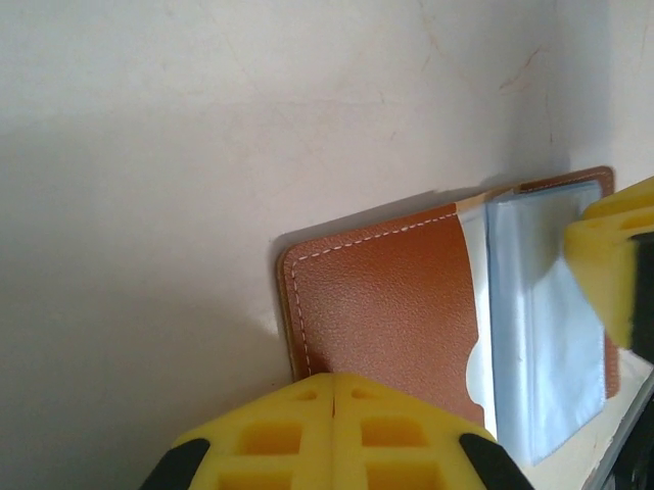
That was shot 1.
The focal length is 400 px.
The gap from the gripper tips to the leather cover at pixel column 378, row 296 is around 2.6 cm.
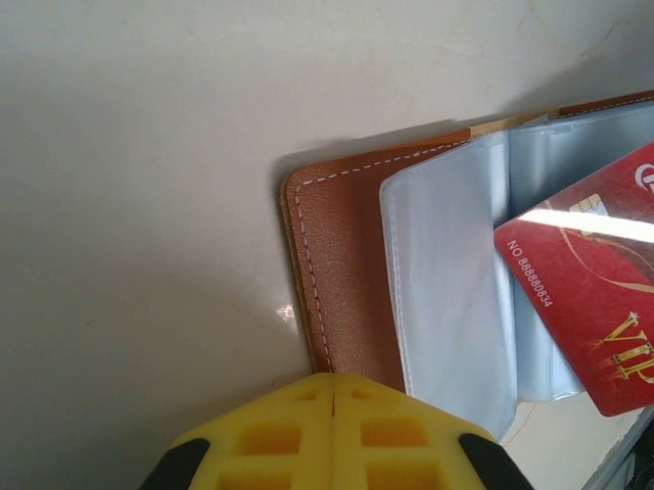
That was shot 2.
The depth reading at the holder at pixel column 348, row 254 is 8.9 cm.
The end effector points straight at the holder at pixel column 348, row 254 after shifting 0.3 cm to the right and 3.1 cm up.
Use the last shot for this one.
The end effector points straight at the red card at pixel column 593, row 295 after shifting 7.3 cm to the right and 1.0 cm up.
